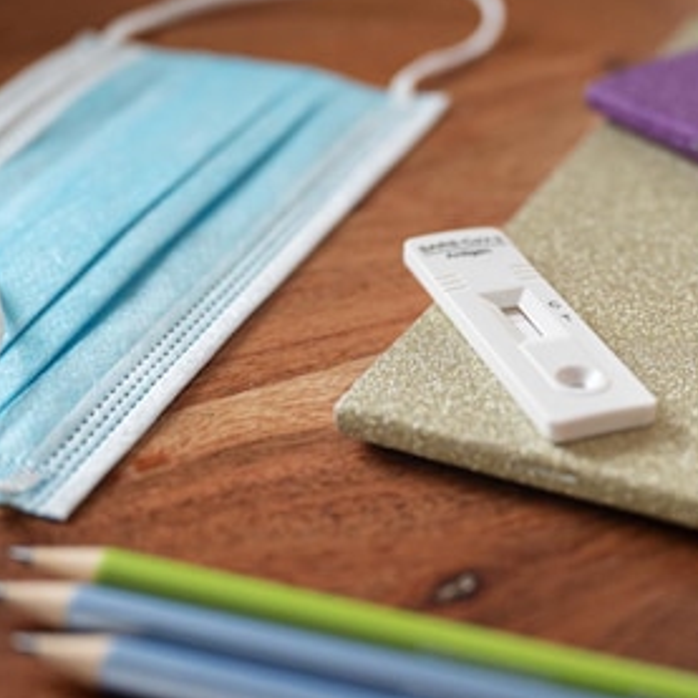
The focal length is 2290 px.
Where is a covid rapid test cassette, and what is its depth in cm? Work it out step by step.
Location: (527, 336)
Edge pixels: (424, 235), (626, 429)
Apparent span = sqrt((626 - 424)^2 + (429 - 235)^2) = 280 px
True span: about 4.9 cm
Depth = focal length * true span / apparent span = 2290 * 4.9 / 280 = 40.1 cm
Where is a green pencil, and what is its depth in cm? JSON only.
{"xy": [616, 679], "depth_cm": 32.9}
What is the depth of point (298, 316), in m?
0.433
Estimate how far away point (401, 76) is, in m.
0.529
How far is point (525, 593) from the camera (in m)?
0.362
